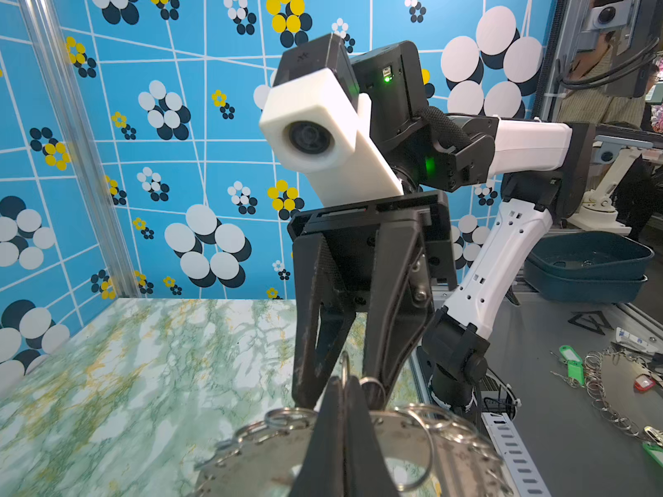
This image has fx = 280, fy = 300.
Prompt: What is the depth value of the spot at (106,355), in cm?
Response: 57.5 cm.

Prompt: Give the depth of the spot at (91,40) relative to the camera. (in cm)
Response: 54.9 cm.

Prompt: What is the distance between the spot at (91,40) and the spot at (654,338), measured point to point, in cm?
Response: 130.0 cm.

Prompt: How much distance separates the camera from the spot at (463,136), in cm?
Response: 21.9 cm.

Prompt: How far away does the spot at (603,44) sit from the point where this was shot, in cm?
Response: 50.5 cm.

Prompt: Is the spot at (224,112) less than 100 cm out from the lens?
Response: Yes.

